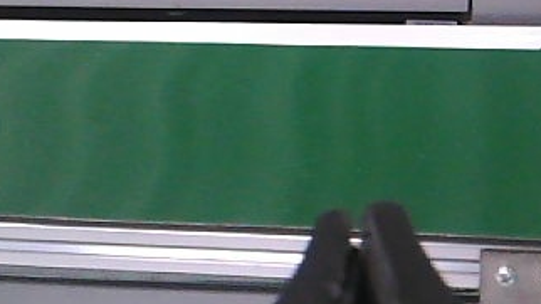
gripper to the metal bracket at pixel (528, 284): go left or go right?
Right.
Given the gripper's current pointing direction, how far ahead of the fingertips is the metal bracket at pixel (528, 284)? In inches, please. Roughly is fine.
6 in.
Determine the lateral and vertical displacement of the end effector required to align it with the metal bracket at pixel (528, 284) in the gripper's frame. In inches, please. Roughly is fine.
Right 2 in, down 4 in.
